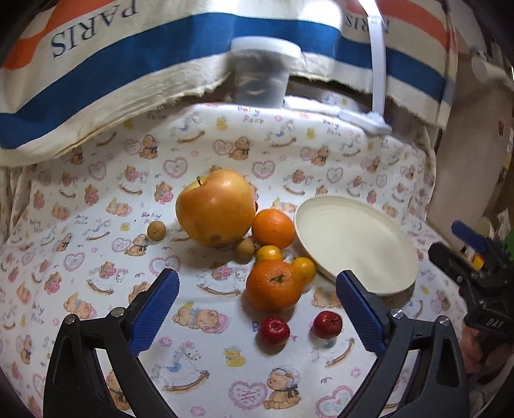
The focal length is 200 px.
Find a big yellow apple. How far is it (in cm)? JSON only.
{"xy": [215, 208], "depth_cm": 17.5}
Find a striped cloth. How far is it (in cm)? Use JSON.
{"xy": [166, 57], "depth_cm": 15.4}
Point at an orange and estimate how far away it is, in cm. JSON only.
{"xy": [273, 285], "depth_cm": 15.1}
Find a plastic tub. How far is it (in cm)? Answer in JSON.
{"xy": [265, 60], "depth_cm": 20.7}
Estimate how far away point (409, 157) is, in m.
0.340
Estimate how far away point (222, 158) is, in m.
0.274
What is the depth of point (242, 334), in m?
0.145
